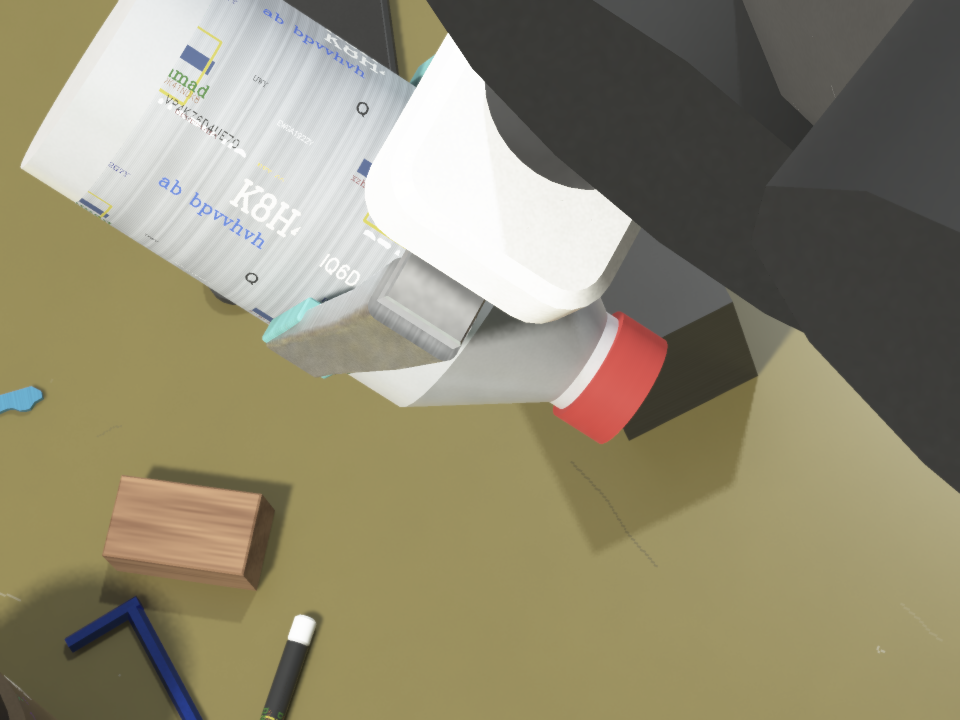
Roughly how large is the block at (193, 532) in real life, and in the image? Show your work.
True size ≈ 5.2 cm
Edge pixels: (110, 521), (266, 543)
Apparent size = √((266 - 110)² + (543 - 521)²) = 158 px
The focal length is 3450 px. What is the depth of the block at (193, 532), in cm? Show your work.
Distance = focal length × true size / apparent size = 3450 × 5.2 / 158 = 113.5 cm
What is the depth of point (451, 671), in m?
1.11
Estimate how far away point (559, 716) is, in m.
1.10
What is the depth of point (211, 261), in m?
0.80
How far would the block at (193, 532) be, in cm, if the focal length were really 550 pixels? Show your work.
Distance = focal length × true size / apparent size = 550 × 5.2 / 158 = 18.1 cm
